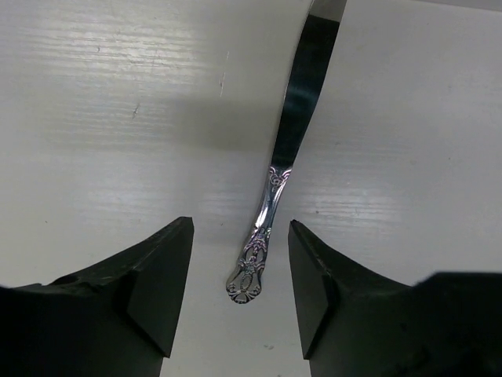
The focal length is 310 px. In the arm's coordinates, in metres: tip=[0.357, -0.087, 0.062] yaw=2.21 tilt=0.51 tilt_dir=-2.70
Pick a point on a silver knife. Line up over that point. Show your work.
Silver knife: at (319, 31)
Where the gripper would land: (233, 187)
Error right in the picture ≈ 0.047 m
Error up in the picture ≈ 0.090 m
Picture right, in the arm's axes = (cos(yaw), sin(yaw)) = (cos(2.21), sin(2.21)) = (-0.597, 0.803)
Picture up, in the arm's axes = (-sin(yaw), cos(yaw)) = (-0.803, -0.597)
Move = error right × picture right + error up × picture up = 0.047 × (-0.597, 0.803) + 0.090 × (-0.803, -0.597) = (-0.100, -0.016) m
Goal = tip + move = (0.357, -0.087) + (-0.100, -0.016) = (0.257, -0.103) m
Distance to move = √((-0.100)² + (-0.016)²) = 0.101 m
Already lined up (within 0.02 m)? 0.101 ≥ 0.02, so no
